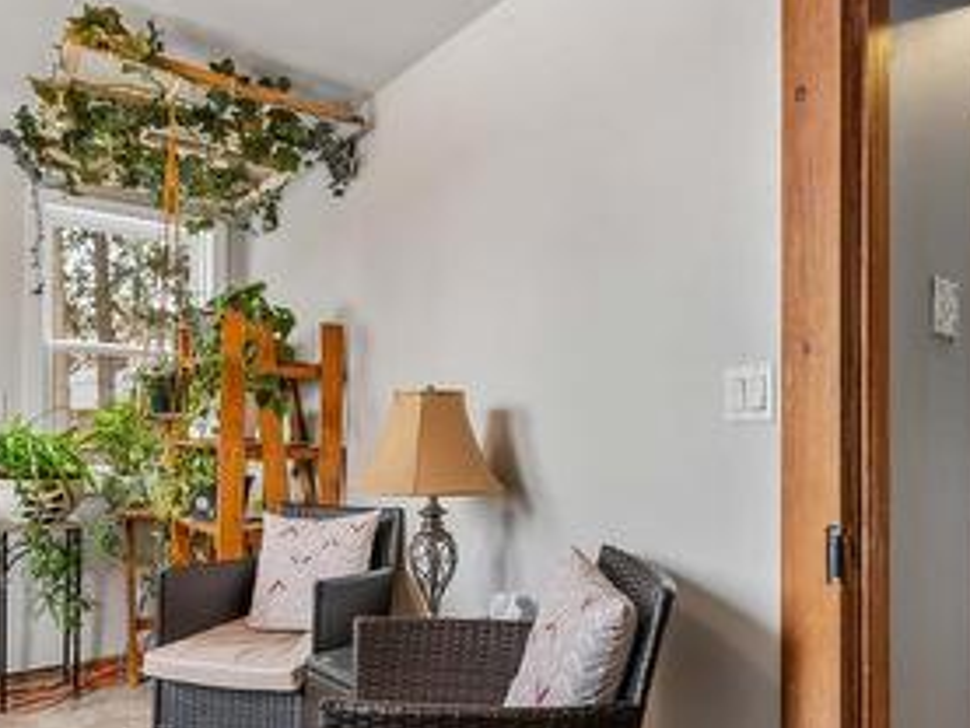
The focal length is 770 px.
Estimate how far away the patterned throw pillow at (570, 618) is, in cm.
132.0
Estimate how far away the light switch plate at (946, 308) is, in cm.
173.3
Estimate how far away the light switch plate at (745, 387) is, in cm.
155.0
